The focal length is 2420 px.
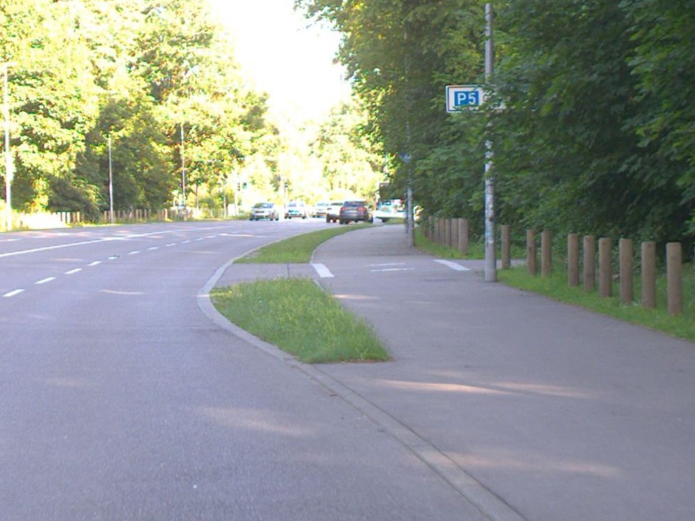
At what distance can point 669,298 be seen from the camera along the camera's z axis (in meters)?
28.5

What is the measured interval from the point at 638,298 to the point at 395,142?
1889 inches

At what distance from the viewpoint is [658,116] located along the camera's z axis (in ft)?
111

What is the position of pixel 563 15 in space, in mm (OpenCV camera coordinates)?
(3287, -3716, 37144)

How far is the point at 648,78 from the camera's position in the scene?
115 ft

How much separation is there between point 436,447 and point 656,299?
15.2 m

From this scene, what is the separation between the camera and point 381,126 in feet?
245

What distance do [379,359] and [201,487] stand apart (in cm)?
889

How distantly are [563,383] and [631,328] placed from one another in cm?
653

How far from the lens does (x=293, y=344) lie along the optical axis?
24265 millimetres

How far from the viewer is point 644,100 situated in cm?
3444

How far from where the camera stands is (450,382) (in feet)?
61.4

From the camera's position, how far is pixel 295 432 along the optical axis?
608 inches

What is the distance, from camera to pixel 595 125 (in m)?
35.9

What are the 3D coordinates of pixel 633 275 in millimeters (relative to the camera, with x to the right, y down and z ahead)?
(4065, 218, 34728)

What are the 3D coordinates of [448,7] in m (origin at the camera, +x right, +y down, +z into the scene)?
(2.52, -6.30, 60.84)
